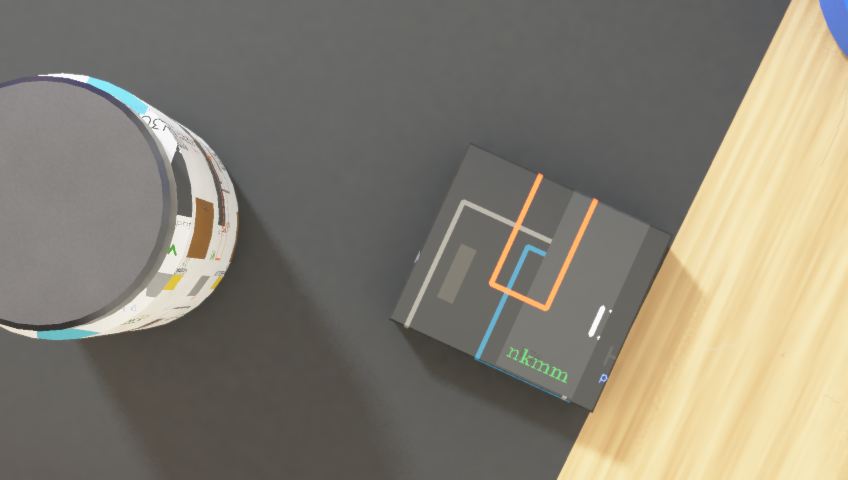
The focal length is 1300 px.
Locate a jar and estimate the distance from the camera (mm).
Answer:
[104,211], 407 mm

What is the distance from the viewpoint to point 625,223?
0.501 m

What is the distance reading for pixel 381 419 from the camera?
0.528 m

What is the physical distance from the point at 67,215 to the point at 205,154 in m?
0.089

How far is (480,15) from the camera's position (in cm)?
53.3

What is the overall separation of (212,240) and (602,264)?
0.488 feet

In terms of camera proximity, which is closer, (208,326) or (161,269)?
(161,269)

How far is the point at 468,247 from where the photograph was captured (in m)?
0.501

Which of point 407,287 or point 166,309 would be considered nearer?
point 166,309

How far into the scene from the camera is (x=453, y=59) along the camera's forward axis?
1.747 ft

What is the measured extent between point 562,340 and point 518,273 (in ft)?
0.101

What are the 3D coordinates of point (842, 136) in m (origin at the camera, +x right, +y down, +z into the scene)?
(0.171, -0.042, 0.530)

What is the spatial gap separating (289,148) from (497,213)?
0.305ft

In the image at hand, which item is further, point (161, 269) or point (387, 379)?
point (387, 379)

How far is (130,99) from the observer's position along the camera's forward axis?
42.7cm

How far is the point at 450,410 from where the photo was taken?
20.77 inches

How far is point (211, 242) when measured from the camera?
0.470 meters

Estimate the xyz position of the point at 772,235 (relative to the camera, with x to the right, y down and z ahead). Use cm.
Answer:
(14.2, -0.2, 52.9)
